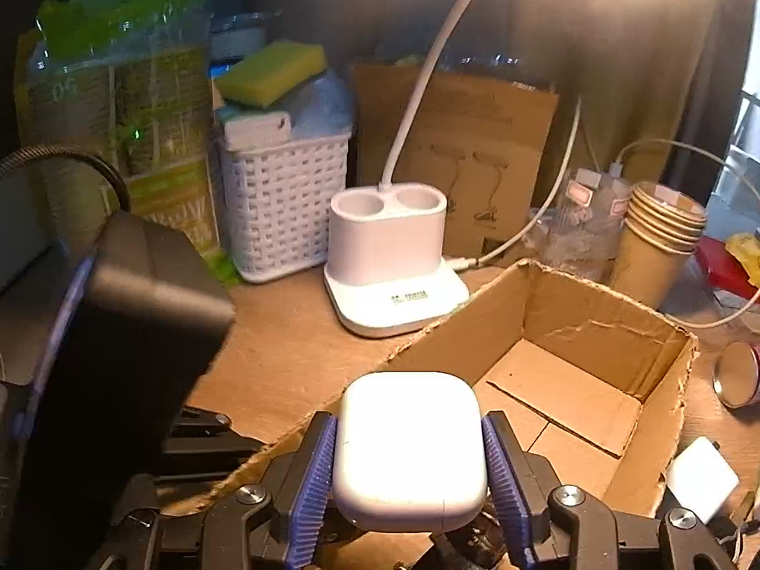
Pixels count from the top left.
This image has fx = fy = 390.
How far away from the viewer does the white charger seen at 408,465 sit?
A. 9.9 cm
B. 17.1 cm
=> A
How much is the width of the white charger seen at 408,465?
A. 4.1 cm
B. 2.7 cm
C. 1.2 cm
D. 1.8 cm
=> A
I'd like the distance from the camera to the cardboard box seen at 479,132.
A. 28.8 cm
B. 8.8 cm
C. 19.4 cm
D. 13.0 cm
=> A
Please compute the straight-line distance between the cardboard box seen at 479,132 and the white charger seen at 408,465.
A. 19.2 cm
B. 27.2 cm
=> B
